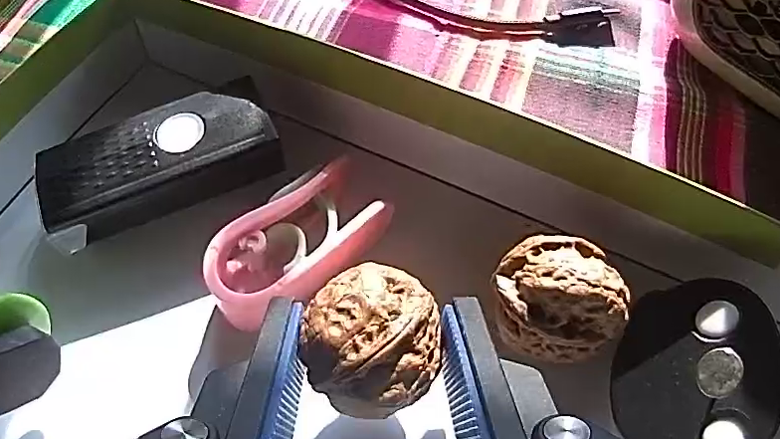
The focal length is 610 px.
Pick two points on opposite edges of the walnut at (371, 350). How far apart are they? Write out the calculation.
Real span ≈ 3.0 cm
Edge pixels: (371, 262), (371, 418)
Span in the image = 418 - 262 = 156 px
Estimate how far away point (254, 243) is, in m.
0.14
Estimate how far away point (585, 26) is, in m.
0.20
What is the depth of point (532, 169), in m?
0.14
